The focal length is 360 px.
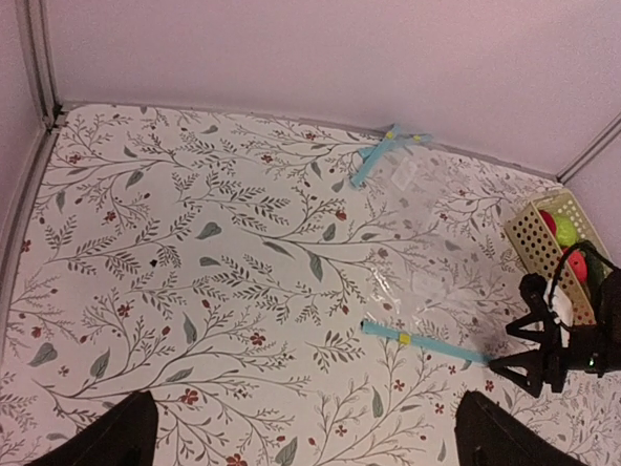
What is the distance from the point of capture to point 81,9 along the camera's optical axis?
1.083ft

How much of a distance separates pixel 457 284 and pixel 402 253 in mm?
98

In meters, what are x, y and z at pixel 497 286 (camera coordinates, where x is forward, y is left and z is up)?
(0.506, -0.294, -0.083)

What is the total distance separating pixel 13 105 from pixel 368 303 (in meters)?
0.522

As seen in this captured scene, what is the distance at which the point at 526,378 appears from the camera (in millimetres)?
370

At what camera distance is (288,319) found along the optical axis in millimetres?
372

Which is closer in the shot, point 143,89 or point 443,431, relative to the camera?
point 443,431

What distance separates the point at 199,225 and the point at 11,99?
12.13 inches

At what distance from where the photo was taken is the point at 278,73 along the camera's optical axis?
49.3cm

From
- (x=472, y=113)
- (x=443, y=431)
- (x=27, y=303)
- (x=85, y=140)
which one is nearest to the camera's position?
(x=27, y=303)

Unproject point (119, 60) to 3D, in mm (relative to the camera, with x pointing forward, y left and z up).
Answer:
(411, 266, 241)

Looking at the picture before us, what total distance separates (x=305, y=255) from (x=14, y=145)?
415 millimetres

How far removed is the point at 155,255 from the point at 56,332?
13.6 cm

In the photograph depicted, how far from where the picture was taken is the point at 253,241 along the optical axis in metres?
0.408

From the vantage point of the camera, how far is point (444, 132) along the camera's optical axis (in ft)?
2.135

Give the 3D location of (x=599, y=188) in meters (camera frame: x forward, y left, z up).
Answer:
(0.742, -0.777, 0.120)

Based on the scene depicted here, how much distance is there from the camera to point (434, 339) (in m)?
0.417

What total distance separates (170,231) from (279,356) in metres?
0.181

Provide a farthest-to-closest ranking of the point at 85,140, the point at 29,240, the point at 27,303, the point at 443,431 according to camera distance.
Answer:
the point at 85,140, the point at 443,431, the point at 29,240, the point at 27,303

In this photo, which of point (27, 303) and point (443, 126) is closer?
point (27, 303)

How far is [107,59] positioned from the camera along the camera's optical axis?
0.404 meters

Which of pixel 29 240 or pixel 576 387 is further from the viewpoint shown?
pixel 576 387

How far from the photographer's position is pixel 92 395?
0.867 feet
